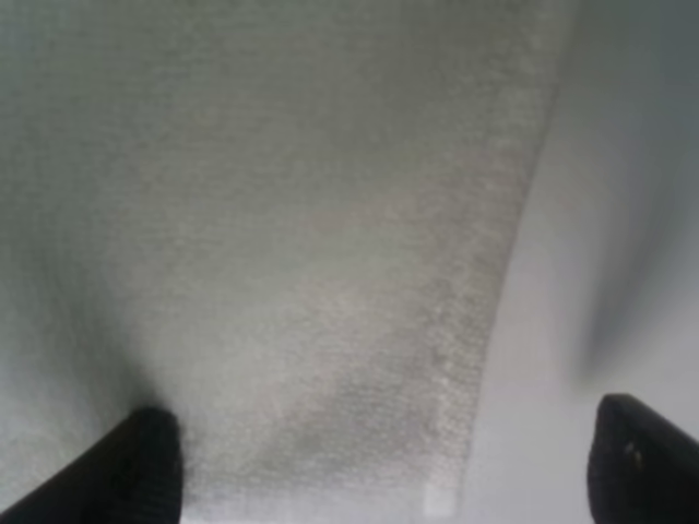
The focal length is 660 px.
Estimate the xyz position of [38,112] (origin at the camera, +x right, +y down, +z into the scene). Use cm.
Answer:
(-4.4, -2.0, 9.4)

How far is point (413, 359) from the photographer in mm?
120

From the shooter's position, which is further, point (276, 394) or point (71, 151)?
point (276, 394)

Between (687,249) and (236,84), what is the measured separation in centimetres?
7.9

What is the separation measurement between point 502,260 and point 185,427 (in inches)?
2.54

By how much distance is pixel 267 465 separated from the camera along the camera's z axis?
0.128 metres

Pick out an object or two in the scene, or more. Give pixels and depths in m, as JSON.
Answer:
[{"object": "terry towel", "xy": [285, 240], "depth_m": 0.107}]

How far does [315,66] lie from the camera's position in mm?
95

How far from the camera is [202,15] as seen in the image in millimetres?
90

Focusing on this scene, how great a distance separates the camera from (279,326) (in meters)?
0.114

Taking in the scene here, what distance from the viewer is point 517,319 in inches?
4.62

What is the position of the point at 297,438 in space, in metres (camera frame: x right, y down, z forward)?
(-0.010, 0.034, 0.126)

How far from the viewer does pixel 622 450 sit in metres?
0.100

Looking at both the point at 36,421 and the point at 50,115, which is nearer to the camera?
the point at 50,115

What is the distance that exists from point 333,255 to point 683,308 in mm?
63

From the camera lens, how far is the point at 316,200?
0.104 metres

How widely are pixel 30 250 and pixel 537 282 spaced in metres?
0.083
